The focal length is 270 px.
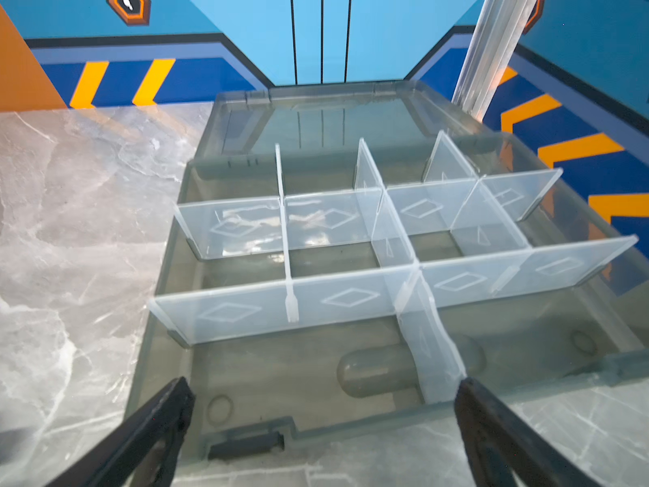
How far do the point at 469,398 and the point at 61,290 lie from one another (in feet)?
0.898

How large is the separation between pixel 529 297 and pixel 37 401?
0.331 metres

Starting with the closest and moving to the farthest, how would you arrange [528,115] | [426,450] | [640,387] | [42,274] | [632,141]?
[426,450] → [640,387] → [42,274] → [632,141] → [528,115]

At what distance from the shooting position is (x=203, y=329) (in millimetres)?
164

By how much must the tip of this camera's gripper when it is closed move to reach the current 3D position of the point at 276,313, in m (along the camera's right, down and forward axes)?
(-0.027, -0.009, 0.067)

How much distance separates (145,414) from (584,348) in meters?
0.251

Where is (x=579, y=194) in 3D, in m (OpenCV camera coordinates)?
(0.276, -0.050, 0.296)

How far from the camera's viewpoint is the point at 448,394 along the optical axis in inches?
5.62

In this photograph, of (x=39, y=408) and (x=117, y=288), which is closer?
(x=39, y=408)

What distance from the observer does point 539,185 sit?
0.713ft

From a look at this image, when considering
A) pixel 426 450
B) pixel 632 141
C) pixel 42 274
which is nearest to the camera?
pixel 426 450

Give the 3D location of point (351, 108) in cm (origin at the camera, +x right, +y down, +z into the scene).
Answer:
(3.7, -17.1, 36.6)

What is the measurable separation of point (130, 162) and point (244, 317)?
254 mm

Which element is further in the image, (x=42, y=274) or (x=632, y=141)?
(x=632, y=141)

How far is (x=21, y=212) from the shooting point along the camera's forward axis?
25.4 cm

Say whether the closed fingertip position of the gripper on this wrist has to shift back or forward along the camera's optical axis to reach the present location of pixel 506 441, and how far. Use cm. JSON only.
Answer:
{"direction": "back", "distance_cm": 2.5}

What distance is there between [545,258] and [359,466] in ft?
0.514

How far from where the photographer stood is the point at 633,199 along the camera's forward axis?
251 millimetres

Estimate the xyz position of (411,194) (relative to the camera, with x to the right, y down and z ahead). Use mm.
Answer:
(63, -34, 199)

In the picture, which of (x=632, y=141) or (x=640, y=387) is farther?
(x=632, y=141)

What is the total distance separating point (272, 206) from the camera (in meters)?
0.182

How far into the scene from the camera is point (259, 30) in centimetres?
34.3

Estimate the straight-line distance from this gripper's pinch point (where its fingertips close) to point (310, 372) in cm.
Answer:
8.0

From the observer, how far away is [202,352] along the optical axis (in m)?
0.177

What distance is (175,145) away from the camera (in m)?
0.322

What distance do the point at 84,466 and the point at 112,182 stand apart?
0.971 ft

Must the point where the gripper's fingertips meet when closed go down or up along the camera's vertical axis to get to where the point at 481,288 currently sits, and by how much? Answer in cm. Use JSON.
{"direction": "up", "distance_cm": 2.0}
